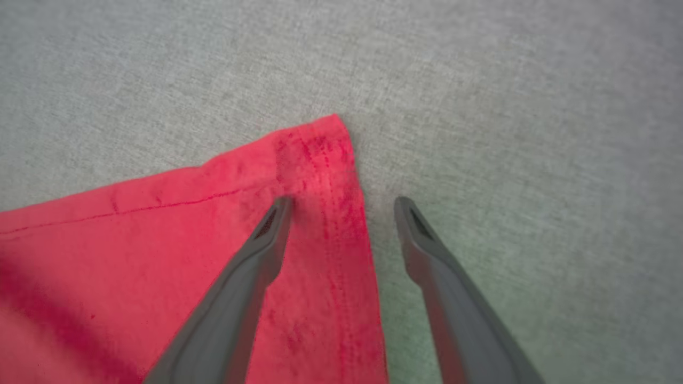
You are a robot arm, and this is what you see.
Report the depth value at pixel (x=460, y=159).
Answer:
~0.104 meters
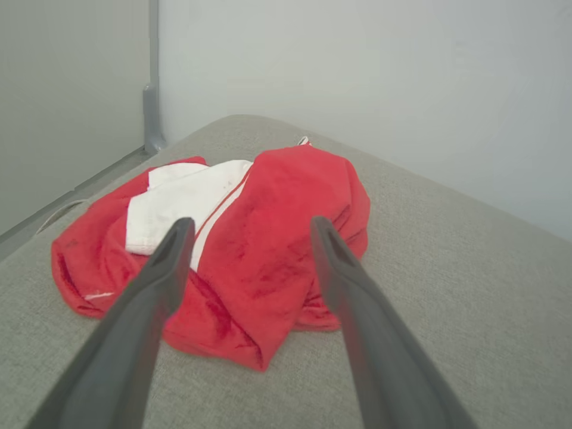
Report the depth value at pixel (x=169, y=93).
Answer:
~0.760 meters
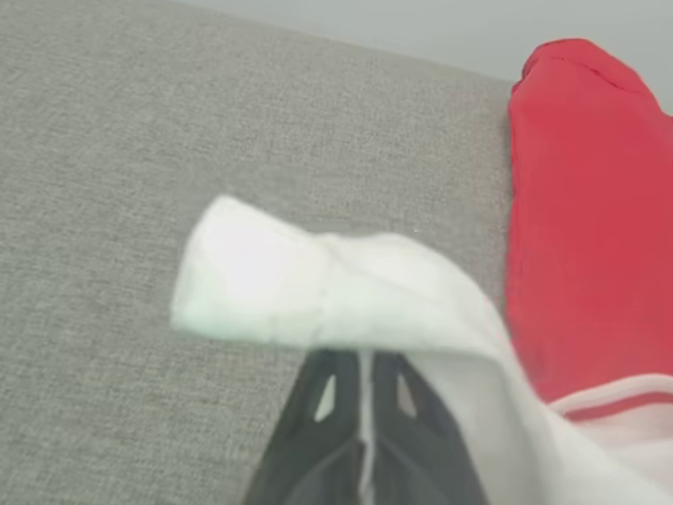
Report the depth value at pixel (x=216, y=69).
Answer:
~0.332 meters
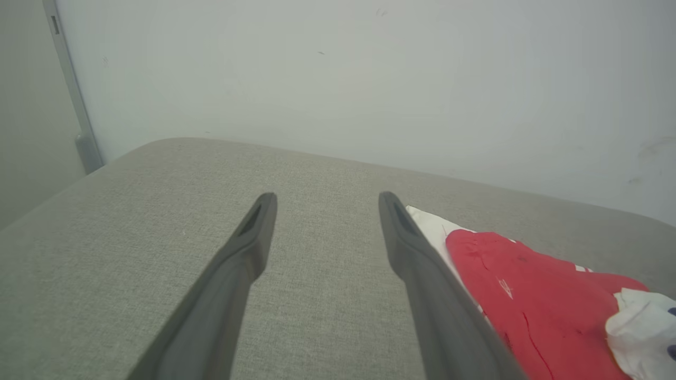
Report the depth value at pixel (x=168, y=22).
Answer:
~0.544 meters
